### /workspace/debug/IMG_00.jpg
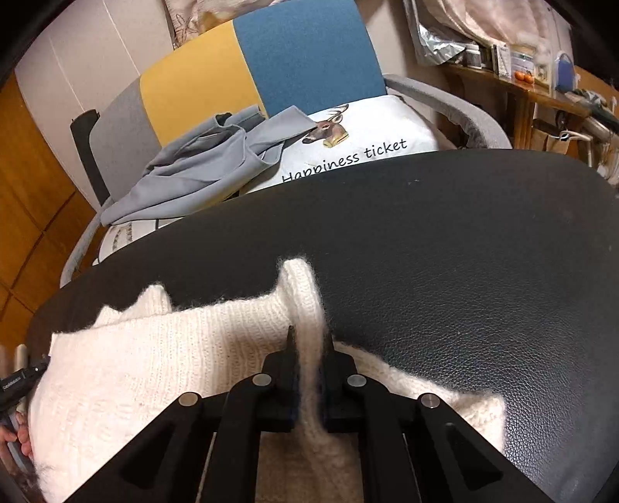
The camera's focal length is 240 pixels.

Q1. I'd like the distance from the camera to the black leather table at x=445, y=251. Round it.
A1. Along the camera's viewing axis, the black leather table at x=445, y=251 is 13 cm out.

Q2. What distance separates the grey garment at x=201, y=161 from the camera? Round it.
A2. The depth of the grey garment at x=201, y=161 is 55 cm.

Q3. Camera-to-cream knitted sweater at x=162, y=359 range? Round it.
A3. In camera coordinates, the cream knitted sweater at x=162, y=359 has a depth of 13 cm.

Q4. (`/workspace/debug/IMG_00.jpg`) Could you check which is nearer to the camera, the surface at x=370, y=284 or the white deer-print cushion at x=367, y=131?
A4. Of the surface at x=370, y=284 and the white deer-print cushion at x=367, y=131, the lower depth value goes to the surface at x=370, y=284.

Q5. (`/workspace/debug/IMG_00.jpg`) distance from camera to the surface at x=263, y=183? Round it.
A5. Relative to the camera, the surface at x=263, y=183 sits at a depth of 48 cm.

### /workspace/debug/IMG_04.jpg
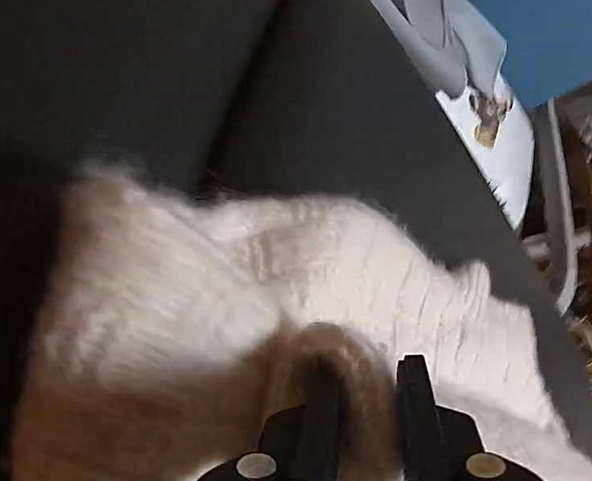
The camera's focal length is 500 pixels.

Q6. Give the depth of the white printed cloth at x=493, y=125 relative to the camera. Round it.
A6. The white printed cloth at x=493, y=125 sits 73 cm from the camera.

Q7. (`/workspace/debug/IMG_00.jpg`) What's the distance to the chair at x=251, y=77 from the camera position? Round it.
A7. Along the camera's viewing axis, the chair at x=251, y=77 is 51 cm out.

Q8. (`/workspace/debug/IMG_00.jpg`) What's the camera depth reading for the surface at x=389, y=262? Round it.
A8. The camera depth at the surface at x=389, y=262 is 14 cm.

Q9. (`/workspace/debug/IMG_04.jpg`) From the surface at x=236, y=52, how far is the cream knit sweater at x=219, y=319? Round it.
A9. Between the surface at x=236, y=52 and the cream knit sweater at x=219, y=319, the distance is 11 cm.

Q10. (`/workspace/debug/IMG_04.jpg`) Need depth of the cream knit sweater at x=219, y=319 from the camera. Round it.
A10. The depth of the cream knit sweater at x=219, y=319 is 12 cm.

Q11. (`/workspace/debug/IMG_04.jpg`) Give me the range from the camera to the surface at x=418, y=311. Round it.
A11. The range from the camera to the surface at x=418, y=311 is 17 cm.

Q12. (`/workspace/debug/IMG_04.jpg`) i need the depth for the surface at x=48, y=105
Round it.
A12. The distance from the camera to the surface at x=48, y=105 is 12 cm.

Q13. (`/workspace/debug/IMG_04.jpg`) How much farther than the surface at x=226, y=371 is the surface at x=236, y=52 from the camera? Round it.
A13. The depth gap between the surface at x=226, y=371 and the farther surface at x=236, y=52 is 7 cm.

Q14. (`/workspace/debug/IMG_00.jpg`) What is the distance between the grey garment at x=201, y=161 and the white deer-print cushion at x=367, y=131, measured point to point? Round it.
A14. The estimated distance from the white deer-print cushion at x=367, y=131 to the grey garment at x=201, y=161 is 43 cm.

